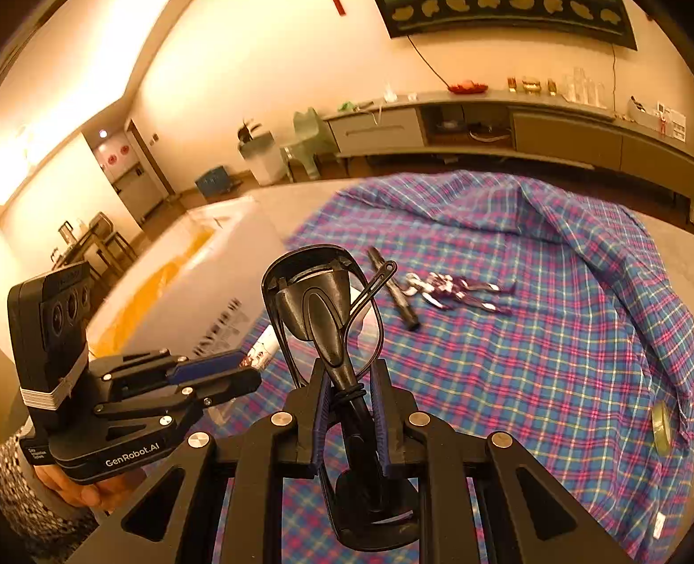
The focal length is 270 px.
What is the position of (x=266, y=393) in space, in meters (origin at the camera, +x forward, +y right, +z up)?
(0.250, -0.081, -0.111)

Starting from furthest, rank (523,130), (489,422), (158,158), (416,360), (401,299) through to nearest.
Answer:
(158,158) > (523,130) > (401,299) > (416,360) > (489,422)

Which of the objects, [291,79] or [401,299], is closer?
[401,299]

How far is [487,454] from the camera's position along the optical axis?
0.190 feet

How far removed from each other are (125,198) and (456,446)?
5799 millimetres

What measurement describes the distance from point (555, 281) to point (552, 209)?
0.265ft

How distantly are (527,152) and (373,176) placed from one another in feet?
3.172

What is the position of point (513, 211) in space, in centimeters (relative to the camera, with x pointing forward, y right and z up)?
(26.9, 19.4, 8.4)

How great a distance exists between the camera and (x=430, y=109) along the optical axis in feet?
4.125

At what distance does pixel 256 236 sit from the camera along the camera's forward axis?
311 millimetres

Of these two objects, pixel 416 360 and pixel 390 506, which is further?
pixel 416 360

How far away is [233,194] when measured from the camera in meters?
2.592

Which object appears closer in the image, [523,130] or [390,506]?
[390,506]

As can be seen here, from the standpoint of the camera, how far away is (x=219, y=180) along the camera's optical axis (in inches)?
114.96

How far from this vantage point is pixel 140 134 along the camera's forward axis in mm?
3372

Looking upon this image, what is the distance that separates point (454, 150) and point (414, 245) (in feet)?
3.979

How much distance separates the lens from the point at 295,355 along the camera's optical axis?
0.402 ft

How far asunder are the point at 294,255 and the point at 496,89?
167.6 cm

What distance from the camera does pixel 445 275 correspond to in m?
0.280

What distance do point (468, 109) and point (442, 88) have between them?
7.96 inches

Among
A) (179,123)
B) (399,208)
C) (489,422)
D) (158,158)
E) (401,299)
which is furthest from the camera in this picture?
(158,158)

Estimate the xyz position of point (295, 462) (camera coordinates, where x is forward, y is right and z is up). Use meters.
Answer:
(0.060, -0.014, -0.048)

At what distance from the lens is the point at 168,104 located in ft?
8.206
